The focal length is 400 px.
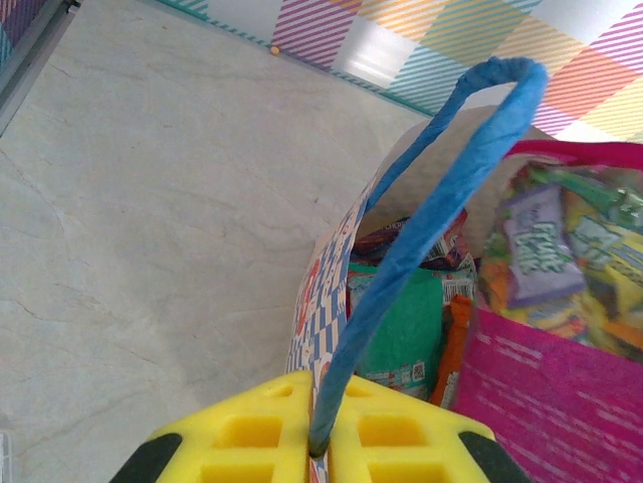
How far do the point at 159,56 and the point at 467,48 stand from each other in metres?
0.376

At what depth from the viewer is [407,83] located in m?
0.553

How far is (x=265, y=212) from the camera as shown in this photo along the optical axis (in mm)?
433

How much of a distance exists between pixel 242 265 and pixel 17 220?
0.671ft

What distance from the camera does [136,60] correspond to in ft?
1.457

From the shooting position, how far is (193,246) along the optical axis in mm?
395

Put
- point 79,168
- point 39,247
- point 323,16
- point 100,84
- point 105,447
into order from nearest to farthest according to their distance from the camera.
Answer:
1. point 105,447
2. point 39,247
3. point 79,168
4. point 100,84
5. point 323,16

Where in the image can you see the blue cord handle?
(441,191)

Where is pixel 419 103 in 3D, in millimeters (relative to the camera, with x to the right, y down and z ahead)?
(153, -206, 581)

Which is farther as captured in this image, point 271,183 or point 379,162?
point 379,162

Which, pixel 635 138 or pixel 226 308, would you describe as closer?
pixel 226 308

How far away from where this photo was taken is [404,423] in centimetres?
7.0

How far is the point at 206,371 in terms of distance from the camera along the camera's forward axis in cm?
35.9

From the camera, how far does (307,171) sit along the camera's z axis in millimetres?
471

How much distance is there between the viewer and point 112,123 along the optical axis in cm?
41.0

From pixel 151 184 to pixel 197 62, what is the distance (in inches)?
6.82

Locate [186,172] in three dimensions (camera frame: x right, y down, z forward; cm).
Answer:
(-13.7, -7.5, 41.9)

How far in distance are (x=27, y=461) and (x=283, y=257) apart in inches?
10.60
